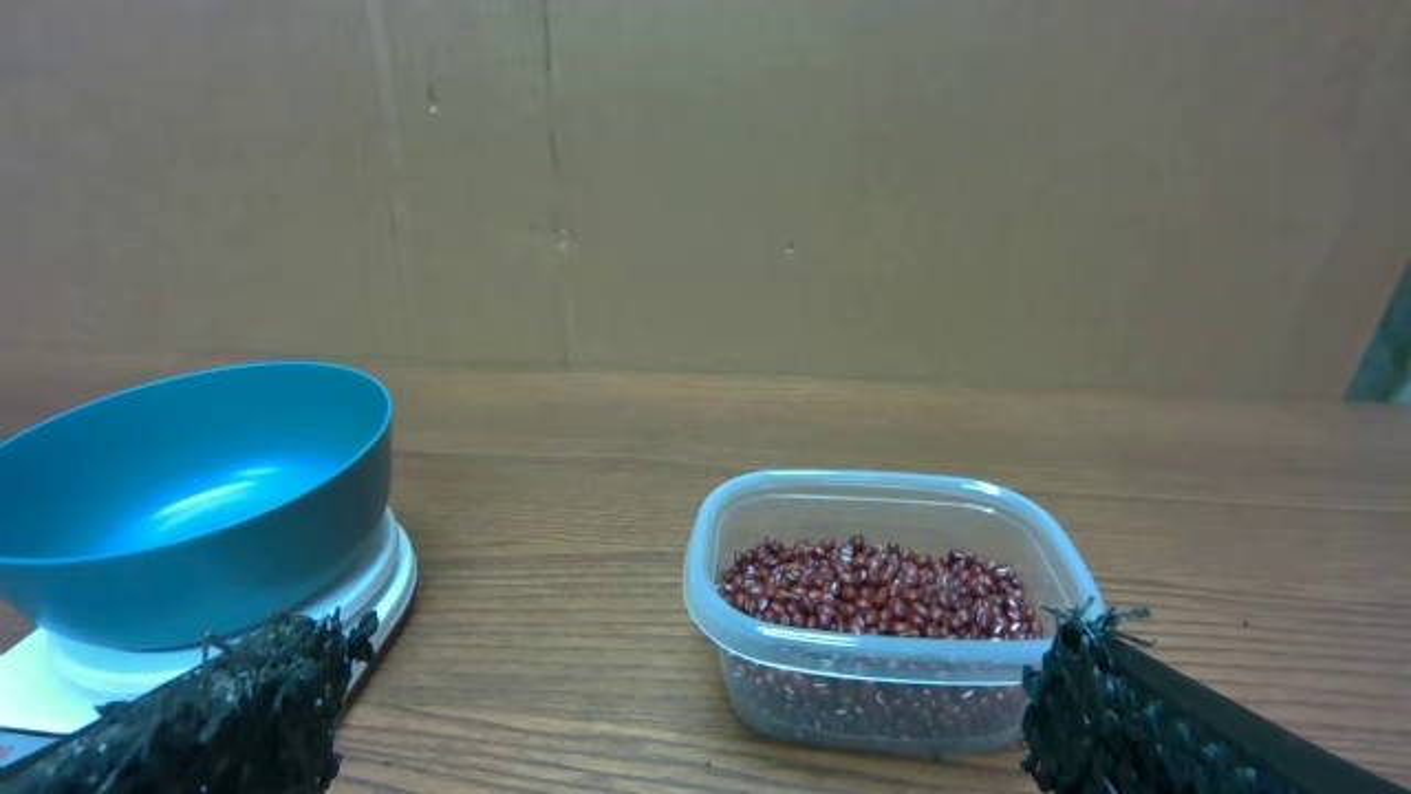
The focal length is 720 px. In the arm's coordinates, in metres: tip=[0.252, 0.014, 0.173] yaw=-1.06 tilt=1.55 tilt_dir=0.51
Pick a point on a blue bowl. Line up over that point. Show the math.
Blue bowl: at (192, 492)
Where the gripper would land: below the image
Error right in the image ≈ -0.268 m
Error up in the image ≈ 0.243 m
Image right, in the arm's axes = (cos(yaw), sin(yaw)) = (cos(-1.06), sin(-1.06)) = (0.489, -0.872)
Image up, in the arm's axes = (-sin(yaw), cos(yaw)) = (0.872, 0.489)
Move = error right × image right + error up × image up = -0.268 × (0.489, -0.872) + 0.243 × (0.872, 0.489) = (0.081, 0.353) m
Target = tip + move = (0.252, 0.014) + (0.081, 0.353) = (0.333, 0.367) m
Length of the move = √(0.081² + 0.353²) = 0.362 m
Already lined up (within 0.02 m)? 0.362 ≥ 0.02, so no
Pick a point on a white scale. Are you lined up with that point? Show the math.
White scale: at (67, 676)
Where the gripper would land: below the image
Error right in the image ≈ -0.254 m
Error up in the image ≈ 0.136 m
Image right, in the arm's axes = (cos(yaw), sin(yaw)) = (cos(-1.06), sin(-1.06)) = (0.489, -0.872)
Image up, in the arm's axes = (-sin(yaw), cos(yaw)) = (0.872, 0.489)
Move = error right × image right + error up × image up = -0.254 × (0.489, -0.872) + 0.136 × (0.872, 0.489) = (-0.006, 0.288) m
Target = tip + move = (0.252, 0.014) + (-0.006, 0.288) = (0.246, 0.302) m
Length of the move = √((-0.006)² + 0.288²) = 0.288 m
Lined up (within 0.02 m)? 0.288 ≥ 0.02, so no
